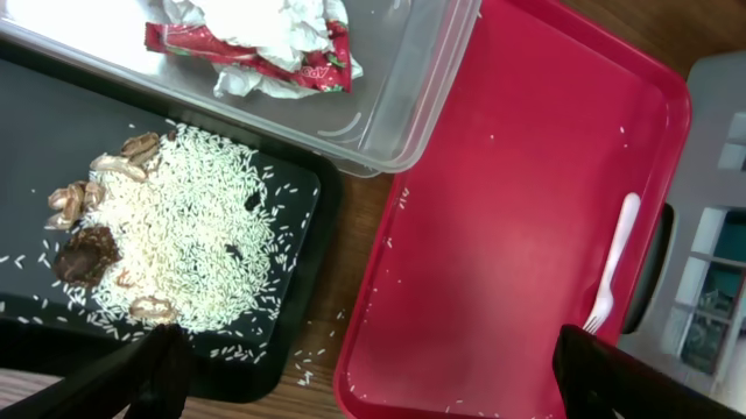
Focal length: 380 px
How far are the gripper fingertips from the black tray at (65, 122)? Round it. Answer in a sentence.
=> Measured from the fingertips, the black tray at (65, 122) is 0.27 m away.
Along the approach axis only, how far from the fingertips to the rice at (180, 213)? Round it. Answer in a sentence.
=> The rice at (180, 213) lies ahead of the gripper tips, along the gripper axis, by 0.17 m.
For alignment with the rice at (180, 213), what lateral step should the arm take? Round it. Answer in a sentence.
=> Lining my fingers up with the rice at (180, 213) takes a sideways move of 0.14 m left.
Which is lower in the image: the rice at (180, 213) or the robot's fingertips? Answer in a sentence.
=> In the image, the robot's fingertips appear lower than the rice at (180, 213).
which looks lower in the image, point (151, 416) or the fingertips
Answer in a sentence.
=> Point (151, 416) is lower in the image.
